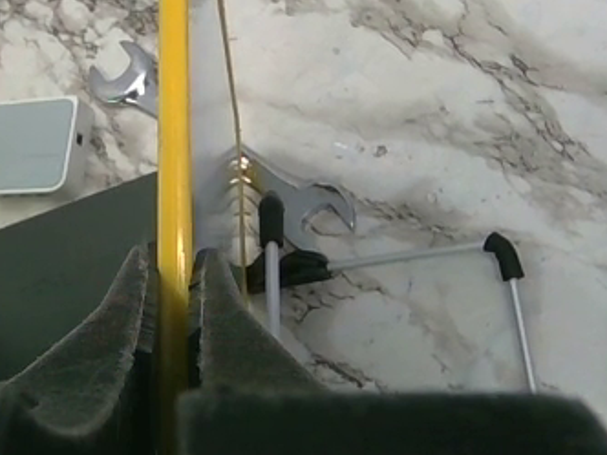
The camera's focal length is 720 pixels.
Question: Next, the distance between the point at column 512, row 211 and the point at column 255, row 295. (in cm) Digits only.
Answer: 14.7

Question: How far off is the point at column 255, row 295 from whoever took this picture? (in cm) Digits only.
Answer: 40.8

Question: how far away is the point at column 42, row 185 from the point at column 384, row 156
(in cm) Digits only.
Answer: 22.3

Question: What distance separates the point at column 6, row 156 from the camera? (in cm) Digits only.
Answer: 47.6

